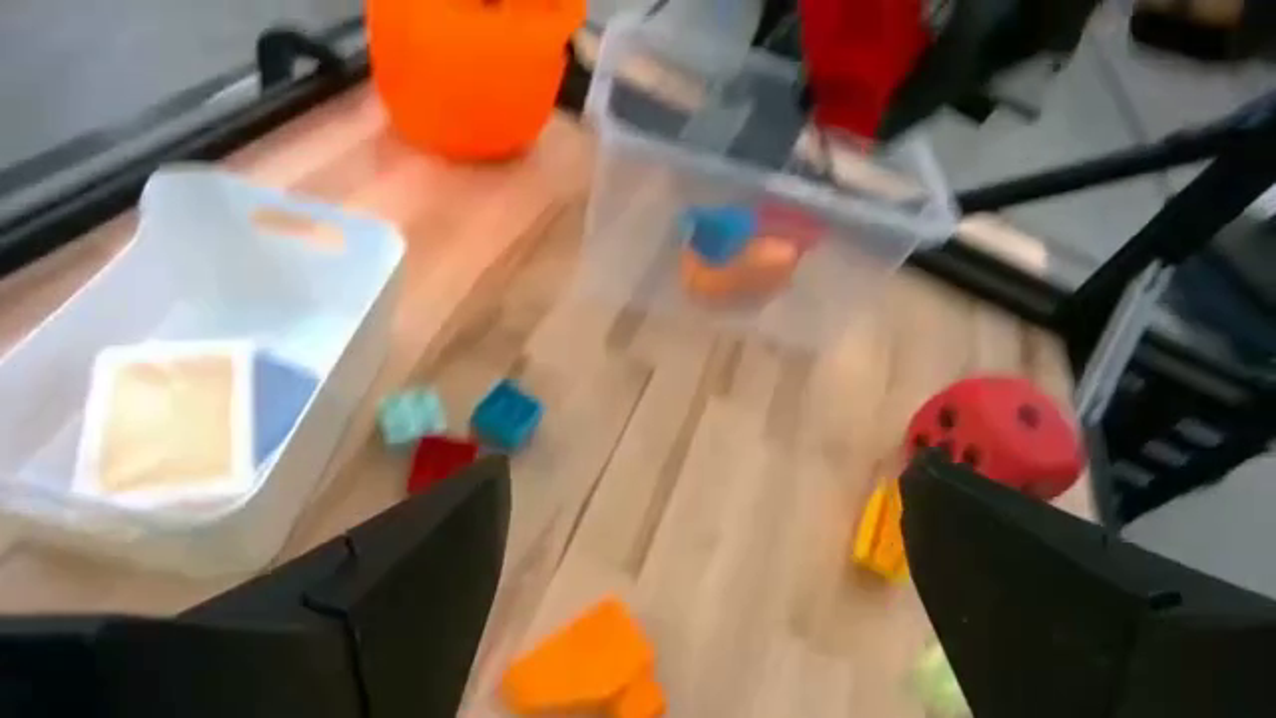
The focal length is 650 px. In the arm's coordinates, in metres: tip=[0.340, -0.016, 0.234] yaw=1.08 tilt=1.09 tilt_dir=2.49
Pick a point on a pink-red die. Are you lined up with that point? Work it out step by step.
Pink-red die: pixel (995, 437)
Where the gripper would land if it went straight down: below the picture
Error right in the picture ≈ 0.278 m
Error up in the picture ≈ 0.180 m
Picture right, in the arm's axes = (cos(yaw), sin(yaw)) = (cos(1.08), sin(1.08)) = (0.471, 0.882)
Picture up, in the arm's axes = (-sin(yaw), cos(yaw)) = (-0.882, 0.471)
Move = error right · picture right + error up · picture up = 0.278 · (0.471, 0.882) + 0.180 · (-0.882, 0.471) = (-0.028, 0.330) m
Target = tip + move = (0.340, -0.016) + (-0.028, 0.330) = (0.312, 0.314) m
Length of the move = √((-0.028)² + 0.330²) = 0.331 m
Lined up (within 0.02 m)? 0.331 ≥ 0.02, so no
